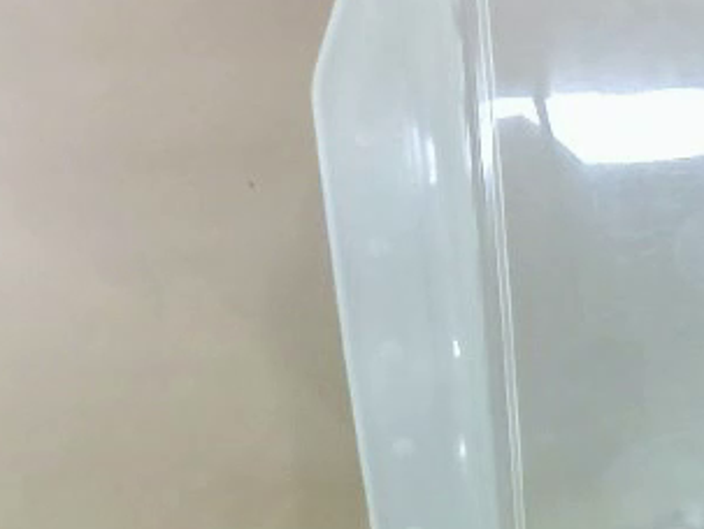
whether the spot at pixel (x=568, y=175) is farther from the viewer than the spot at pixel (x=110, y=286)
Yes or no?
No
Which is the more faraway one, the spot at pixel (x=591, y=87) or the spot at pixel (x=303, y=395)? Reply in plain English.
I'd go with the spot at pixel (x=303, y=395).
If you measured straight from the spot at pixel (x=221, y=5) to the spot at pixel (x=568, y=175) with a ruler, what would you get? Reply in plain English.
My estimate is 8.1cm.
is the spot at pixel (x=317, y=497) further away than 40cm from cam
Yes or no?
No
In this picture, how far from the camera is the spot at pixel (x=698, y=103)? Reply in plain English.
I'd say 17.3cm.
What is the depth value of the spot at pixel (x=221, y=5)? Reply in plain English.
Somewhere near 17.3cm.
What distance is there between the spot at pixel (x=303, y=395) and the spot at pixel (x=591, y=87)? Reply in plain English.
The distance is about 9.2cm.
